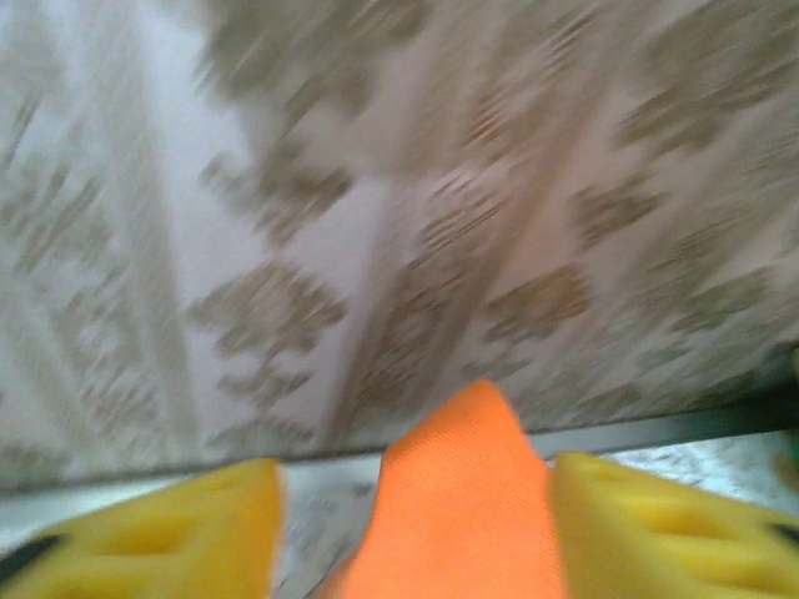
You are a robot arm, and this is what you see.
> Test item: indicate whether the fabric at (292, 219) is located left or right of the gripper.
For the fabric at (292, 219), it's left.
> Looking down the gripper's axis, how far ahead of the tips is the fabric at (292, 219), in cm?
About 10.0 cm, forward only.
